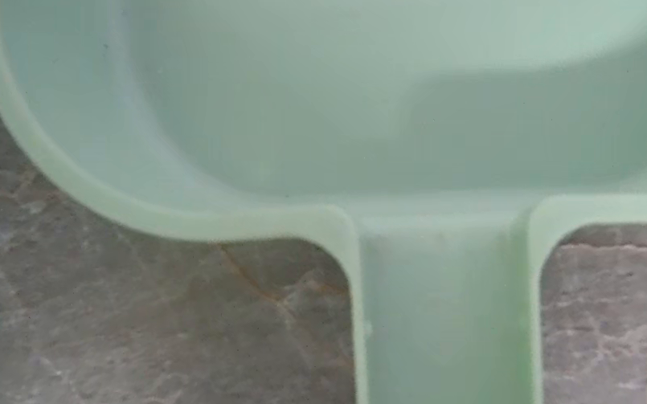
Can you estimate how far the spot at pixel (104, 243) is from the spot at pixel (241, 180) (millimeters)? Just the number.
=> 32
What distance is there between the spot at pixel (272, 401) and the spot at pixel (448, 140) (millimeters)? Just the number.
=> 64
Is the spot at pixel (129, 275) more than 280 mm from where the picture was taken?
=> No
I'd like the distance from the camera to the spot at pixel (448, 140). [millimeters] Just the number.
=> 111
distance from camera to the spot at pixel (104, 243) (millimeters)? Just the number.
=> 124
